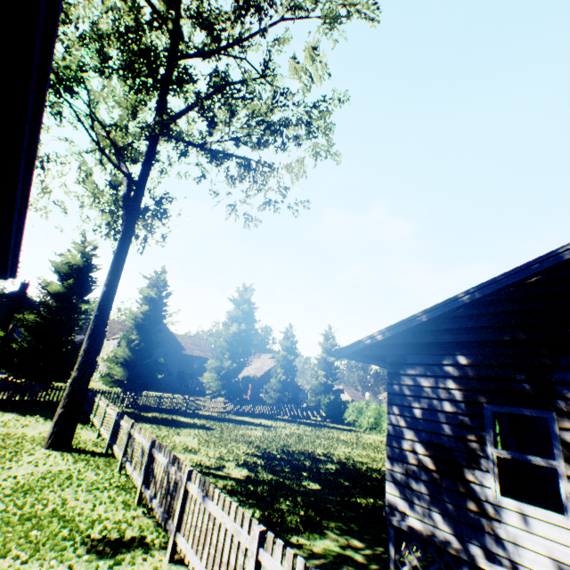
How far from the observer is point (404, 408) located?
6648 mm

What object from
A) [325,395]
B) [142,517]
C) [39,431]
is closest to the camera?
[142,517]

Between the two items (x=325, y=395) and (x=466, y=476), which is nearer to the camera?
(x=466, y=476)

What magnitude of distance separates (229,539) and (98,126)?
2131 centimetres

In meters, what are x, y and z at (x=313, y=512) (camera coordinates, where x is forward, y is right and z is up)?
(7.87, 0.80, -6.28)

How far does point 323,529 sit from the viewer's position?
7.15 metres

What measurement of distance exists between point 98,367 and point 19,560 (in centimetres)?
5705

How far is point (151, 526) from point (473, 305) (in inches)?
332

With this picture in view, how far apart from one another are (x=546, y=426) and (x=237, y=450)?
44.3 ft

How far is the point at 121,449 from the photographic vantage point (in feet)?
31.1

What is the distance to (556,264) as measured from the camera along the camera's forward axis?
4.97m

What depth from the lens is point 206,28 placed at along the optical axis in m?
11.5

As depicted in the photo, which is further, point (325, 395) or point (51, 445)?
point (325, 395)

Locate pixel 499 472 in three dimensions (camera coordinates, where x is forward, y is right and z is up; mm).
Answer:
(10211, 7674, -6717)

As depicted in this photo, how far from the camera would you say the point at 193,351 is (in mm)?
62344

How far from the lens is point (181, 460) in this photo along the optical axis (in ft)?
19.8

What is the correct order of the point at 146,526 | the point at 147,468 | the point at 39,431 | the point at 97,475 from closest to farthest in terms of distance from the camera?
the point at 146,526
the point at 147,468
the point at 97,475
the point at 39,431

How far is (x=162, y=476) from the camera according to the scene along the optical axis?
255 inches

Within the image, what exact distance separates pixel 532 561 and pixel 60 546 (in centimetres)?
789

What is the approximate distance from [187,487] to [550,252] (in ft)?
25.9

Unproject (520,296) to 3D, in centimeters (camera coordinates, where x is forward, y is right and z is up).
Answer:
(562, 465, -22)

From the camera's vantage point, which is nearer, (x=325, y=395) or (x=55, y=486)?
(x=55, y=486)

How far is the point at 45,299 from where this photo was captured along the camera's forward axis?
20.4 metres
